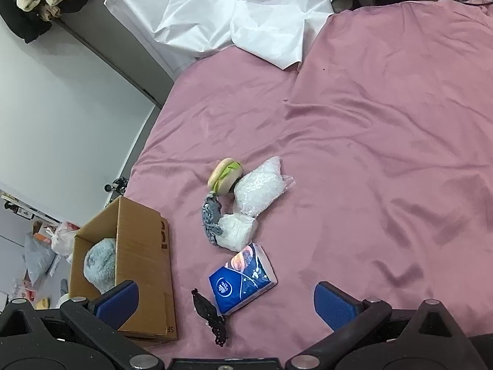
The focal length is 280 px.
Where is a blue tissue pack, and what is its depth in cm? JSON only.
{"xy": [247, 275], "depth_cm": 28.0}
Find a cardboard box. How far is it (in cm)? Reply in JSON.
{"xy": [139, 228], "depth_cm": 36.6}
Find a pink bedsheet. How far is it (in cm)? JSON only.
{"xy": [390, 129], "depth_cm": 25.6}
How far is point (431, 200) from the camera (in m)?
0.192
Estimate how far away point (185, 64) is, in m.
0.767
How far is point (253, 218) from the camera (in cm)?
31.1
